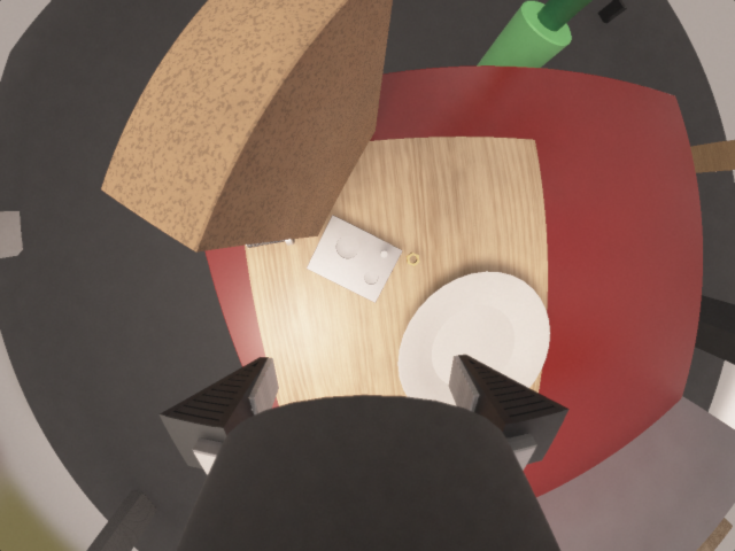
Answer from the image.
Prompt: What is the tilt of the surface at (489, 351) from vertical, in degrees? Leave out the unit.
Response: 90

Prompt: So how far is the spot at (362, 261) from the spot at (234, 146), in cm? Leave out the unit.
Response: 23.3

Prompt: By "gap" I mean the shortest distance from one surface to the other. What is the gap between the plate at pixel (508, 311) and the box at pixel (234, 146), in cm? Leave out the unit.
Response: 12.9

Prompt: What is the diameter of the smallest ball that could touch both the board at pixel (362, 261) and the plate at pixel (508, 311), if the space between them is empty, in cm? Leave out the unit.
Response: 4.2

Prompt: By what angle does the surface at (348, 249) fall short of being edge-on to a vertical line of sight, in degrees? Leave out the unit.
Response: 89

